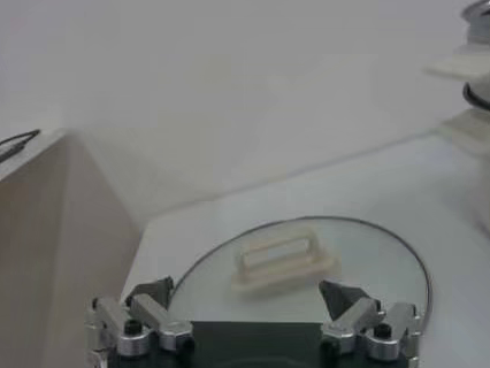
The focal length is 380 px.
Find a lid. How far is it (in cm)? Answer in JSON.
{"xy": [252, 281], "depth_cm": 38.8}
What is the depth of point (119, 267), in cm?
74.0
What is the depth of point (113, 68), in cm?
58.7
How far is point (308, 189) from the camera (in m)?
0.60
